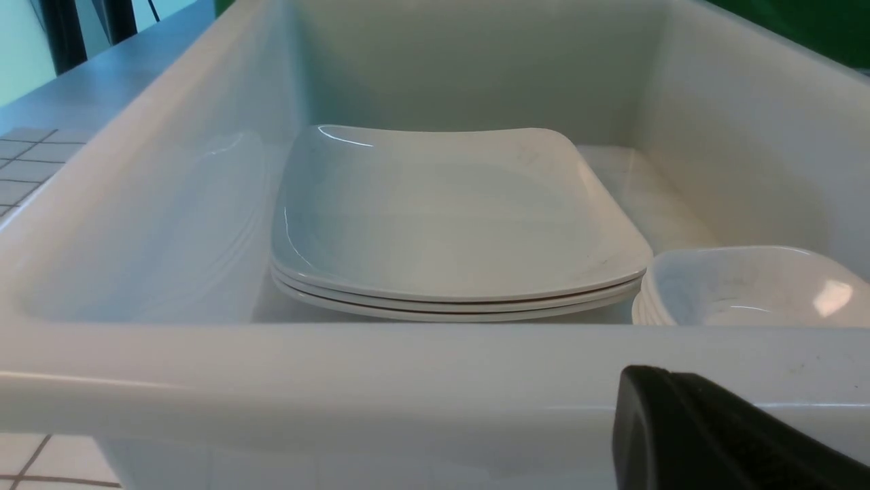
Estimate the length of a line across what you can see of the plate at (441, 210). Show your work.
Actual size ≈ 23.7 cm
Edges: (273, 220), (636, 228)
Size in the image = √((636 − 273)² + (228 − 220)²) = 363 px
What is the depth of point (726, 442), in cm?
7.9
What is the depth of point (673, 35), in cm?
55.1
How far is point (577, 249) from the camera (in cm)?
41.2
